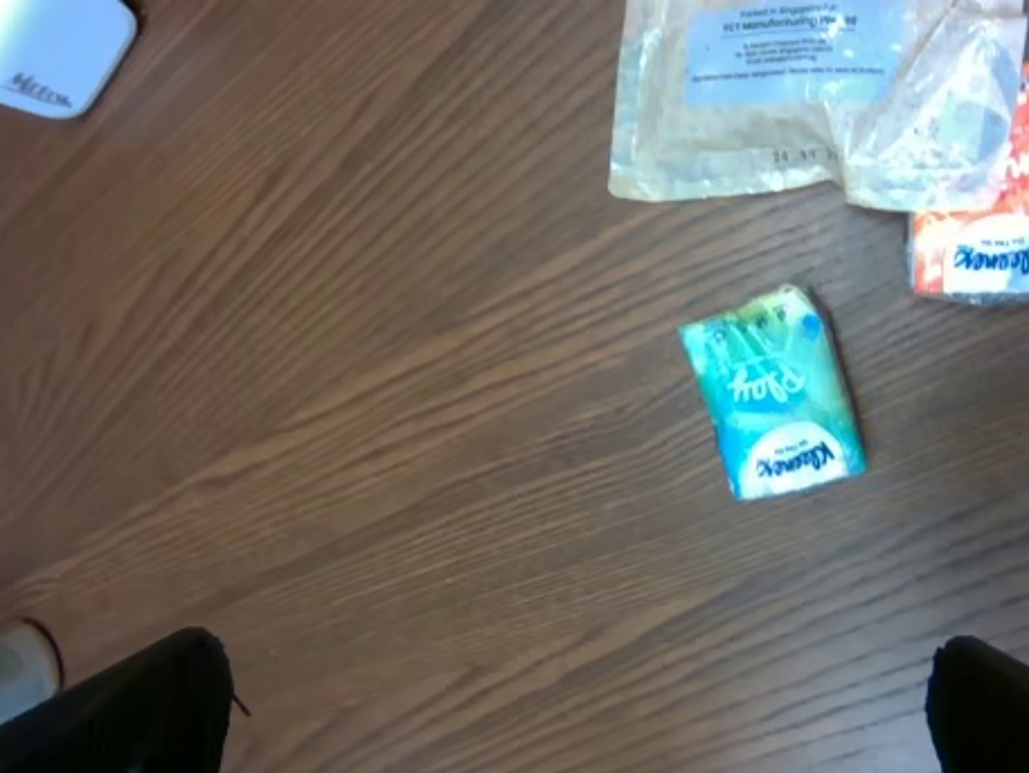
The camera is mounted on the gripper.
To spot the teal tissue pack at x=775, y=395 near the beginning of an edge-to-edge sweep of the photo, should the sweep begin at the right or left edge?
right

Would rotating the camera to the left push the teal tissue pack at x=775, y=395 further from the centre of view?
yes

